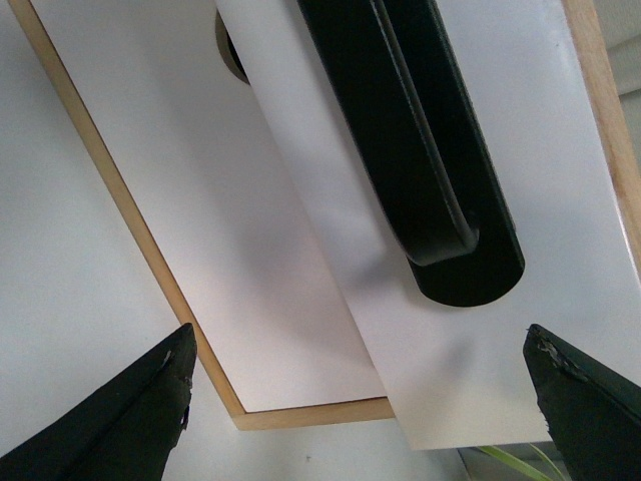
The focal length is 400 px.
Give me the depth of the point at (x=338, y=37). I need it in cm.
Somewhere near 9.9 cm.

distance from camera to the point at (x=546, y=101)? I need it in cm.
That's 10.8 cm.

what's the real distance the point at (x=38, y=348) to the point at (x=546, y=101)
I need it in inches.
Roughly 7.8 in in a straight line.

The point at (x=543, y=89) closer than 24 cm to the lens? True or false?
True

